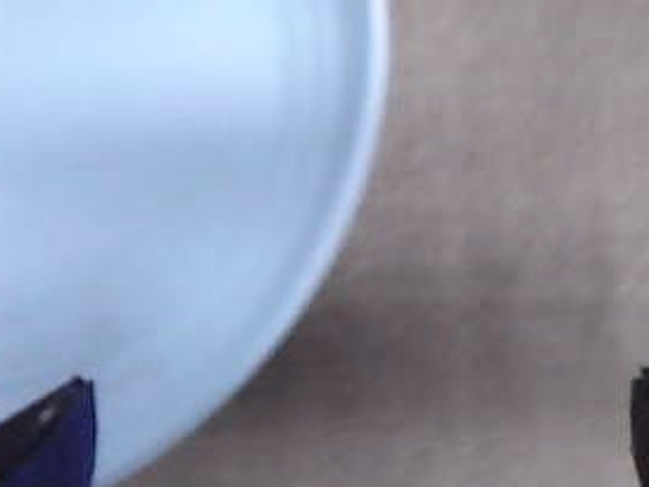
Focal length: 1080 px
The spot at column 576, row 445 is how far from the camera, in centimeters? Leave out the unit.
33.4

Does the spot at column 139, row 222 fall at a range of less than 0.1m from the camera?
No

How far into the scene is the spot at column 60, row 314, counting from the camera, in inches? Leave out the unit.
9.6

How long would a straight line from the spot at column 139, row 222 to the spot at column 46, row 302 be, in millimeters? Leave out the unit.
27

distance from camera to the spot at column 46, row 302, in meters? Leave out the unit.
0.245

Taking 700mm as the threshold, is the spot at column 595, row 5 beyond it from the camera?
No

